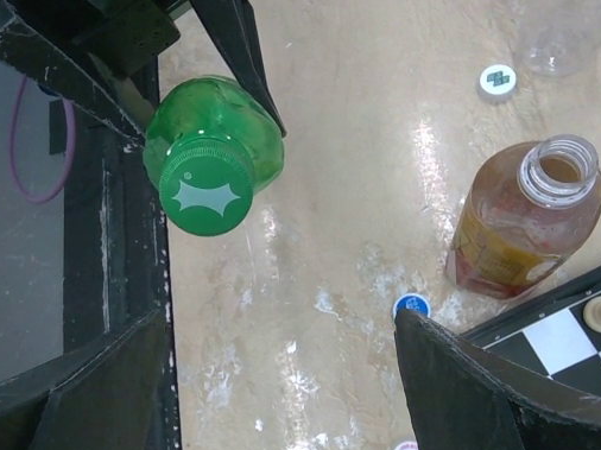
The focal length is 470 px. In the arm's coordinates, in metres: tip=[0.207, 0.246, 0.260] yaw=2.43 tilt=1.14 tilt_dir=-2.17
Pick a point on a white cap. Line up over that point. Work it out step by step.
White cap: pixel (495, 87)
Where the gripper would land: (354, 358)
Offset right in the image ~ 0.129 m
Offset up in the image ~ 0.219 m
Image right, in the arm's axes = (cos(yaw), sin(yaw)) = (cos(2.43), sin(2.43)) = (-0.757, 0.653)
Image up, in the arm's axes = (-sin(yaw), cos(yaw)) = (-0.653, -0.757)
Move = offset right * image right + offset up * image up = 0.129 * (-0.757, 0.653) + 0.219 * (-0.653, -0.757) = (-0.241, -0.082) m
Goal = tip + move = (0.207, 0.246) + (-0.241, -0.082) = (-0.034, 0.164) m
Length of the move = sqrt((-0.241)**2 + (-0.082)**2) = 0.255 m
Lined up to begin with (within 0.02 m)? 0.255 >= 0.02, so no
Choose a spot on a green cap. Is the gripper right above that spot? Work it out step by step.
Green cap: pixel (206, 182)
Where the gripper would land: (354, 358)
Offset right in the image ~ -0.016 m
Offset up in the image ~ 0.039 m
Image right, in the arm's axes = (cos(yaw), sin(yaw)) = (cos(2.43), sin(2.43)) = (-0.757, 0.653)
Image up, in the arm's axes = (-sin(yaw), cos(yaw)) = (-0.653, -0.757)
Move = offset right * image right + offset up * image up = -0.016 * (-0.757, 0.653) + 0.039 * (-0.653, -0.757) = (-0.013, -0.040) m
Goal = tip + move = (0.207, 0.246) + (-0.013, -0.040) = (0.194, 0.206) m
Length of the move = sqrt((-0.013)**2 + (-0.040)**2) = 0.042 m
Lined up (within 0.02 m)? 0.042 >= 0.02, so no
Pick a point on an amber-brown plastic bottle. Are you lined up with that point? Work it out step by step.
Amber-brown plastic bottle: pixel (532, 206)
Where the gripper would land: (354, 358)
Offset right in the image ~ 0.103 m
Offset up in the image ~ 0.061 m
Image right, in the arm's axes = (cos(yaw), sin(yaw)) = (cos(2.43), sin(2.43)) = (-0.757, 0.653)
Image up, in the arm's axes = (-sin(yaw), cos(yaw)) = (-0.653, -0.757)
Move = offset right * image right + offset up * image up = 0.103 * (-0.757, 0.653) + 0.061 * (-0.653, -0.757) = (-0.118, 0.021) m
Goal = tip + move = (0.207, 0.246) + (-0.118, 0.021) = (0.089, 0.267) m
Length of the move = sqrt((-0.118)**2 + 0.021**2) = 0.120 m
Lined up (within 0.02 m)? 0.120 >= 0.02, so no
